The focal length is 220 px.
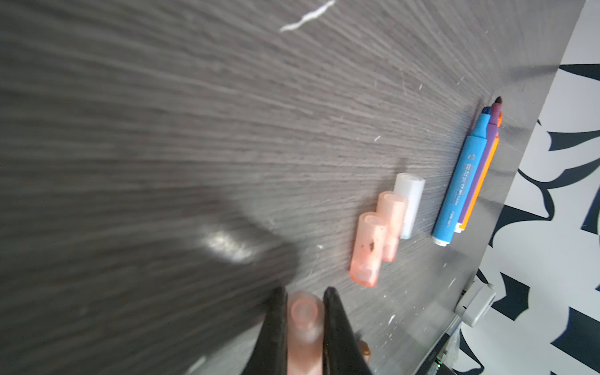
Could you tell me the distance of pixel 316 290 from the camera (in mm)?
116

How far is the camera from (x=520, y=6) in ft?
0.601

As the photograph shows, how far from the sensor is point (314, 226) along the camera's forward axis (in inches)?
3.88

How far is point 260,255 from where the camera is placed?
0.084m

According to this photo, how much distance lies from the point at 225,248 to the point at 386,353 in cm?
25.0

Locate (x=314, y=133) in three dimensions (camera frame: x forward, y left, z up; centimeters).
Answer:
(8.2, -0.5, 1.9)

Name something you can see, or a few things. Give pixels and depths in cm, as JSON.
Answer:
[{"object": "translucent pinkish pen cap", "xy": [304, 317], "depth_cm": 7.9}]

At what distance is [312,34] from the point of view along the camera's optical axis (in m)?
0.068

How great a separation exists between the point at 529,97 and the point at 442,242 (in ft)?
1.064

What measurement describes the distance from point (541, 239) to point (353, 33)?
744 millimetres

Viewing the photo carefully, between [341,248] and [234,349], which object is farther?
[341,248]

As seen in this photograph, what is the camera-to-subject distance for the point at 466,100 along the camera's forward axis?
169 mm

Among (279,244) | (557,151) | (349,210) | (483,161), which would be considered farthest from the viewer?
(557,151)

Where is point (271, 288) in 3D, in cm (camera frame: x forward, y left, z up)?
(9.4, 1.2, -3.9)

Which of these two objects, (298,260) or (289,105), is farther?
(298,260)

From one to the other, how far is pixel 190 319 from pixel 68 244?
4.1 centimetres

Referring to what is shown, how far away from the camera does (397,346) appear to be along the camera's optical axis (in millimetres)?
264

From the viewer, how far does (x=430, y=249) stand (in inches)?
9.12
